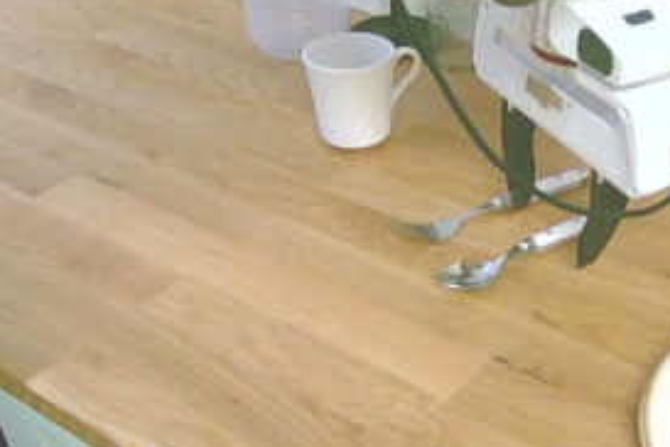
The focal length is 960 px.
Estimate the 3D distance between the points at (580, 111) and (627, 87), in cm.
6.9
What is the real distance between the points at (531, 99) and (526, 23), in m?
0.080
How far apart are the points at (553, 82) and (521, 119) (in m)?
0.067
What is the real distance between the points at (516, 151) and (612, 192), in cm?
10.7
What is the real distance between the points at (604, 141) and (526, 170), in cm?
13.2
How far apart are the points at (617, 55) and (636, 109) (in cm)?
3.5
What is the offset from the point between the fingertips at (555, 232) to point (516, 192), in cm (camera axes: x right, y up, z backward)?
-3.0, 3.2, -0.9
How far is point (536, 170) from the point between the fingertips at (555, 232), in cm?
5.1
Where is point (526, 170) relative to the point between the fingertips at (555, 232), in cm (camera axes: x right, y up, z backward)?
-2.3, 4.8, 0.0
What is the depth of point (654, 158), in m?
0.600
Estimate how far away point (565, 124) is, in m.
0.657
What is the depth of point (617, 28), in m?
0.573
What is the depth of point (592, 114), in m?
0.628
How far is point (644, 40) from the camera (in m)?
0.571
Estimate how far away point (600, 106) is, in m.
0.622
